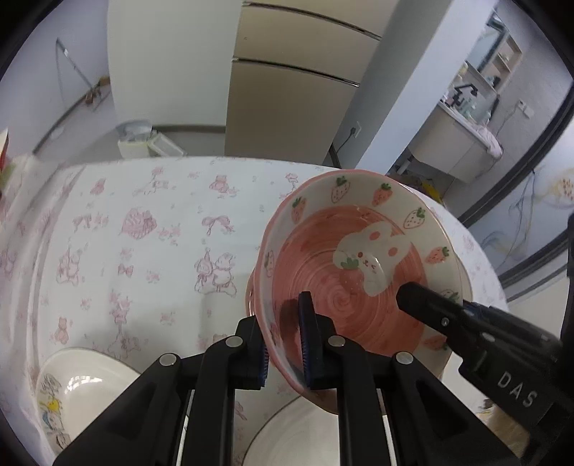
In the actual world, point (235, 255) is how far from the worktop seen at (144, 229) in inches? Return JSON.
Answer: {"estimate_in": 4.4}
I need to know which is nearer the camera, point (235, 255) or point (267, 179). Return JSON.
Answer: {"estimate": "point (235, 255)"}
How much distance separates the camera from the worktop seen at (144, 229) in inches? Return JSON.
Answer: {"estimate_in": 8.3}
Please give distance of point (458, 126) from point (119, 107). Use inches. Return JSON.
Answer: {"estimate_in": 88.4}
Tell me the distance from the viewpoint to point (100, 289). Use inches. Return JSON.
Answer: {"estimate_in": 6.5}
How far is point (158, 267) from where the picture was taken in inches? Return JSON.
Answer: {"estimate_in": 7.7}
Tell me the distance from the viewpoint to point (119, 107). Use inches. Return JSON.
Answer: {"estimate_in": 40.2}
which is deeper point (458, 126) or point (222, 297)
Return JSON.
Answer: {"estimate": "point (458, 126)"}
